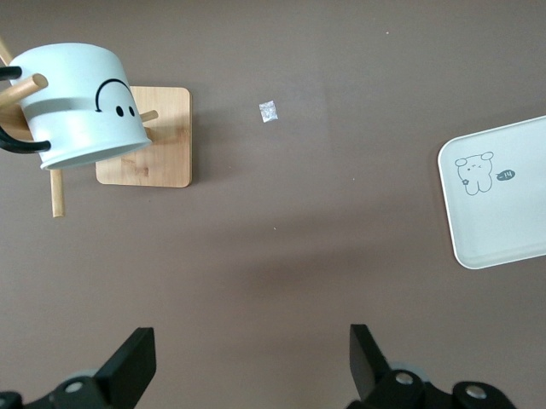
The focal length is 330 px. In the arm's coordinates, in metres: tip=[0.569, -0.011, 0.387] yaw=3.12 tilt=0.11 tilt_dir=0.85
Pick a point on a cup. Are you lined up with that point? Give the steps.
Cup: at (81, 101)
Spot straight below the gripper: (286, 204)
Offset right in the image ≈ -0.149 m
Offset up in the image ≈ 0.130 m
Image right, in the arm's axes = (cos(yaw), sin(yaw)) = (cos(3.12), sin(3.12)) = (-1.000, 0.022)
Image up, in the arm's axes = (-sin(yaw), cos(yaw)) = (-0.022, -1.000)
Move = offset right × image right + offset up × image up = -0.149 × (-1.000, 0.022) + 0.130 × (-0.022, -1.000) = (0.146, -0.133) m
Goal = tip + move = (0.569, -0.011) + (0.146, -0.133) = (0.715, -0.144) m
Length of the move = √(0.146² + (-0.133)²) = 0.197 m
Lined up (within 0.02 m)? 0.197 ≥ 0.02, so no
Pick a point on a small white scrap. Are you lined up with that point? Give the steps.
Small white scrap: at (269, 110)
Spot straight below the gripper: (286, 204)
Offset right in the image ≈ -0.027 m
Offset up in the image ≈ 0.152 m
Image right, in the arm's axes = (cos(yaw), sin(yaw)) = (cos(3.12), sin(3.12)) = (-1.000, 0.022)
Image up, in the arm's axes = (-sin(yaw), cos(yaw)) = (-0.022, -1.000)
Move = offset right × image right + offset up × image up = -0.027 × (-1.000, 0.022) + 0.152 × (-0.022, -1.000) = (0.024, -0.153) m
Goal = tip + move = (0.569, -0.011) + (0.024, -0.153) = (0.593, -0.164) m
Length of the move = √(0.024² + (-0.153)²) = 0.155 m
Lined up (within 0.02 m)? 0.155 ≥ 0.02, so no
